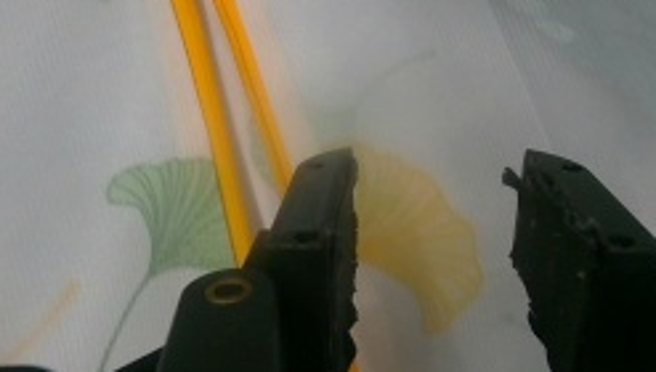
Q: How far is the spot at pixel (519, 365) from where the picture was taken? [cm] Round it. Number only.
A: 14
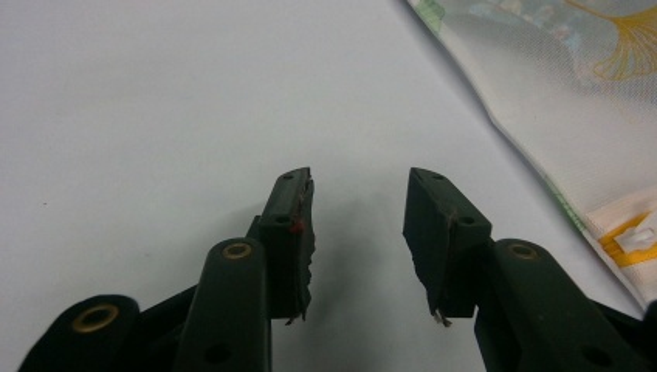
Q: How far is the spot at pixel (228, 138) from where the picture was taken? [cm] Round it. Number only.
A: 15
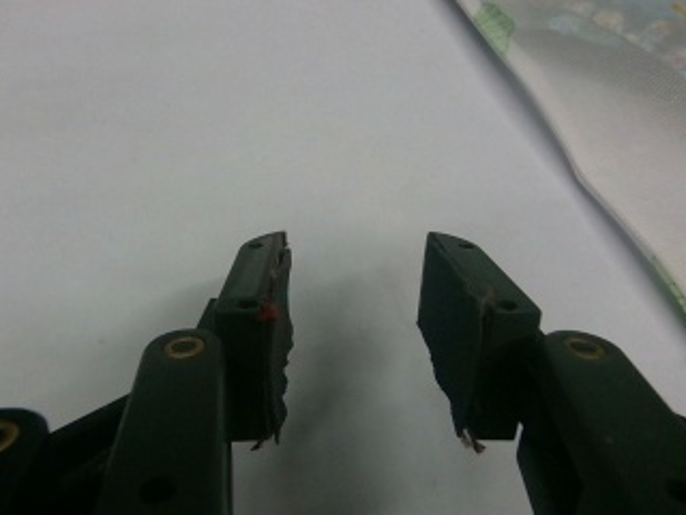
Q: How far is the spot at pixel (114, 110) from where the picture was taken? [cm] Round it. Number only.
A: 16
